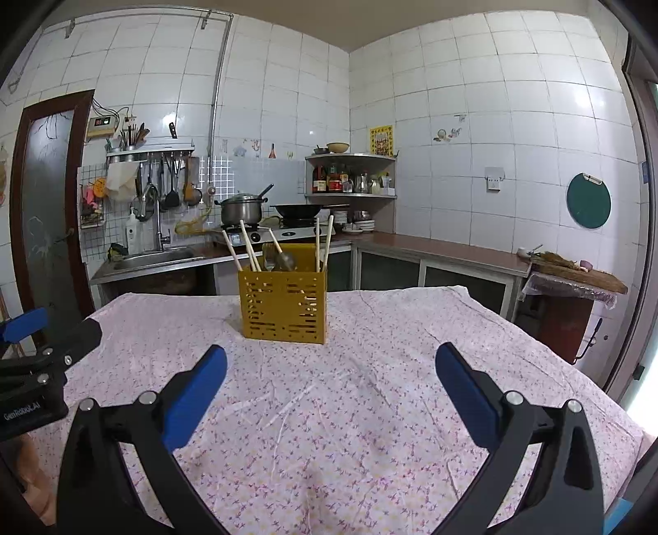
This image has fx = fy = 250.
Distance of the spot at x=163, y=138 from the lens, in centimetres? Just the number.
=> 121.1
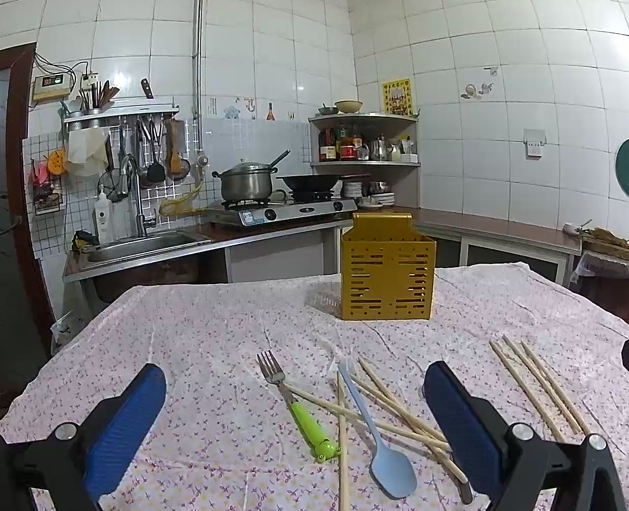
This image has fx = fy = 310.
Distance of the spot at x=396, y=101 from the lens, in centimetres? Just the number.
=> 209.8
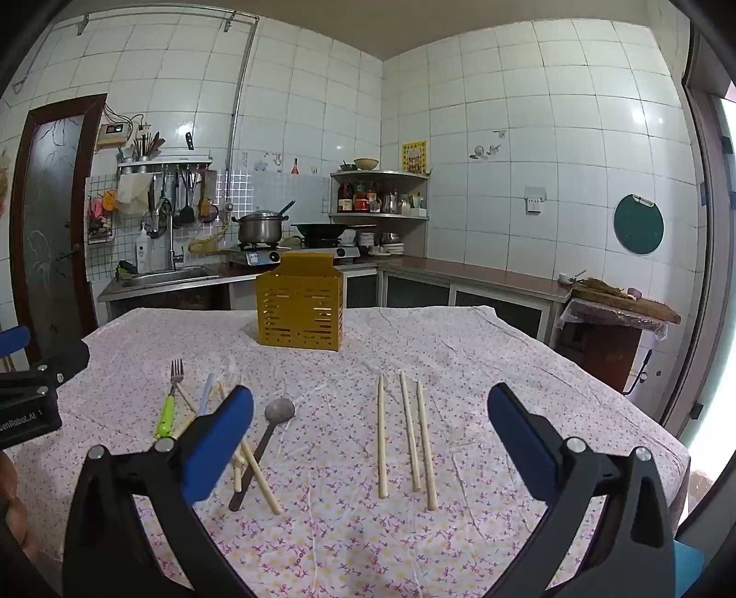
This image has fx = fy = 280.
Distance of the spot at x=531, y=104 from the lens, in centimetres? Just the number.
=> 130.5
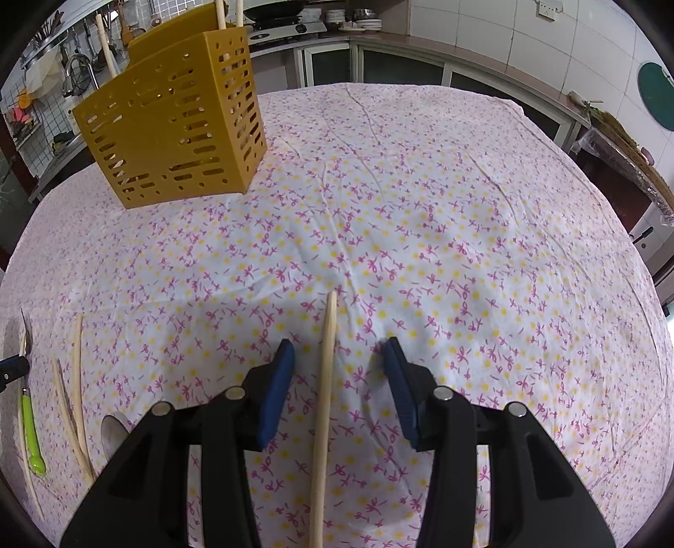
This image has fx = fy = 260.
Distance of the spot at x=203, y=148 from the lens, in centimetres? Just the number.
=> 15.6
